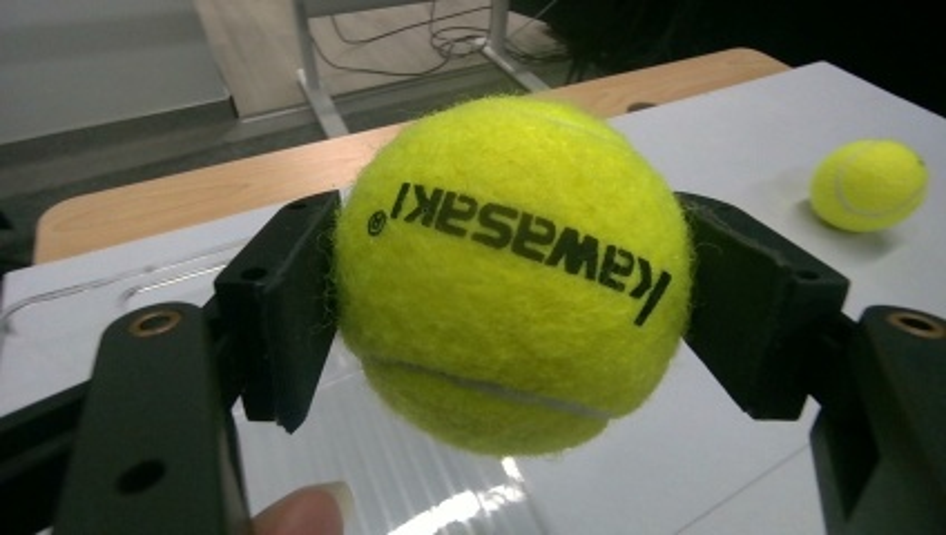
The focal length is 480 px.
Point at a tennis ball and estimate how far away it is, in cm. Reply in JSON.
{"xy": [509, 275], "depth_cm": 7.7}
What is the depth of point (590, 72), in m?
1.984
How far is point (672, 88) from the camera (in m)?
0.556
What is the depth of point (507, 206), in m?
0.077
